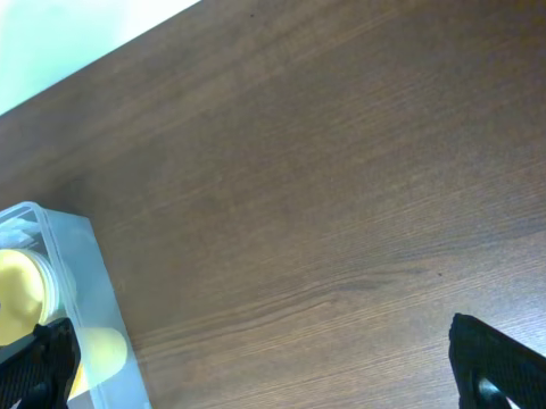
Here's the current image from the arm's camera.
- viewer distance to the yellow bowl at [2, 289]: 43.7cm
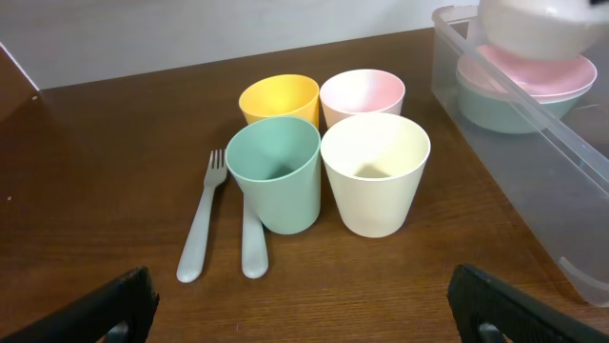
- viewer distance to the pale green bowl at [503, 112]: 25.3cm
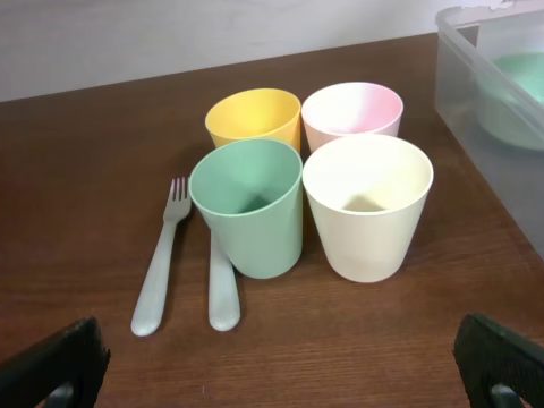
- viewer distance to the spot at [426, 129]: 38.2cm
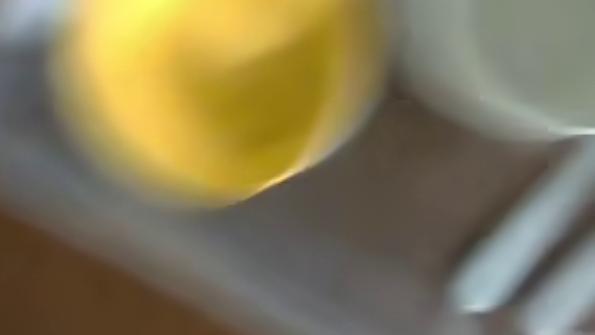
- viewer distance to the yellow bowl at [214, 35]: 32.0cm
